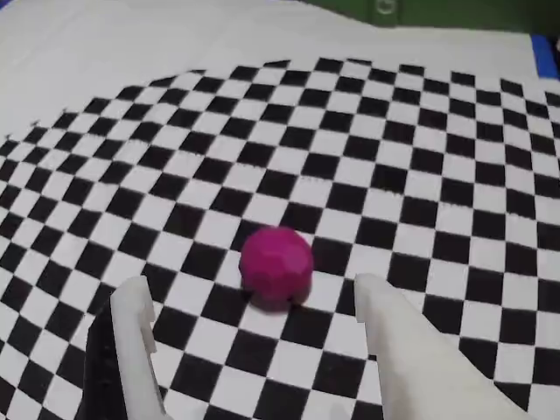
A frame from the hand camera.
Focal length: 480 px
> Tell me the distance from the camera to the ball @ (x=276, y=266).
Around 202 mm
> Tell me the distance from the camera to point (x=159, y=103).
Around 319 mm
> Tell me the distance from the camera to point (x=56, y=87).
Around 344 mm
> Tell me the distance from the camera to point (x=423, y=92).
Around 326 mm
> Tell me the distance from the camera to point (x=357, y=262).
Around 236 mm
